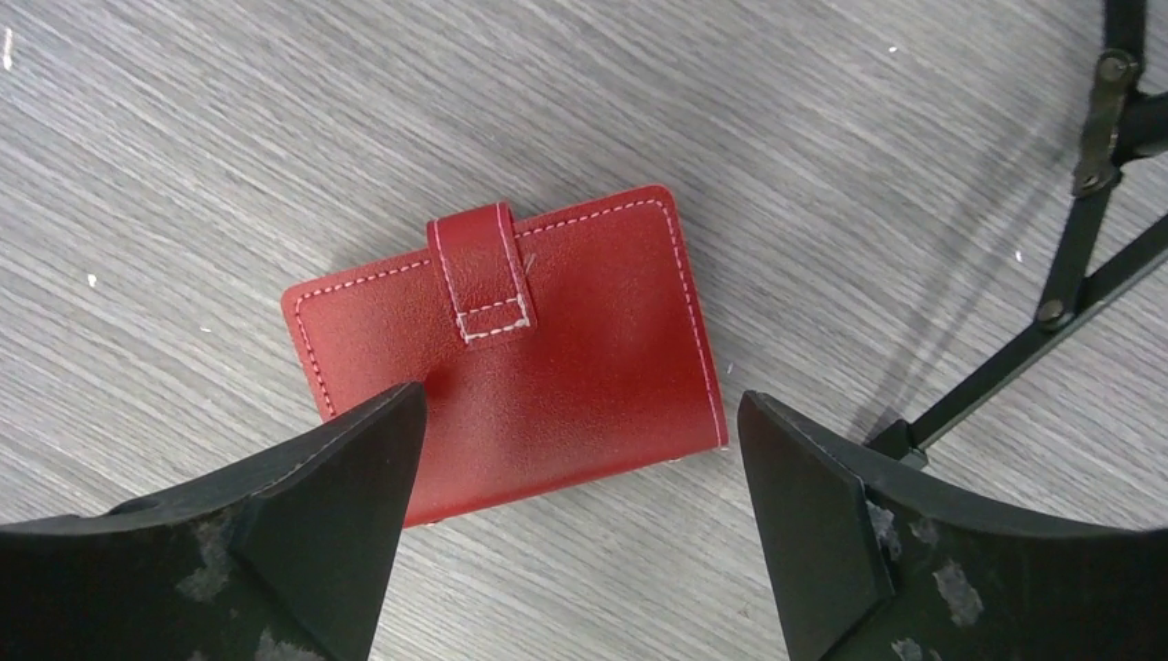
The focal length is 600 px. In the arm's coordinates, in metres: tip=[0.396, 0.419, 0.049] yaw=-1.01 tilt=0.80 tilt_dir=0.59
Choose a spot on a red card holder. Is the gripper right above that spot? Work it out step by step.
Red card holder: pixel (550, 343)
Going straight down, the gripper lands at: (576, 393)
Error right in the image ≈ -0.007 m
Error up in the image ≈ 0.014 m
Image right, in the arm's axes = (cos(yaw), sin(yaw)) = (cos(-1.01), sin(-1.01)) = (0.532, -0.847)
Image up, in the arm's axes = (-sin(yaw), cos(yaw)) = (0.847, 0.532)
Move = error right * image right + error up * image up = -0.007 * (0.532, -0.847) + 0.014 * (0.847, 0.532) = (0.008, 0.013) m
Target = tip + move = (0.396, 0.419) + (0.008, 0.013) = (0.404, 0.432) m
Length of the move = sqrt(0.008^2 + 0.013^2) = 0.015 m
Lined up (within 0.02 m)? 0.015 < 0.02, so yes
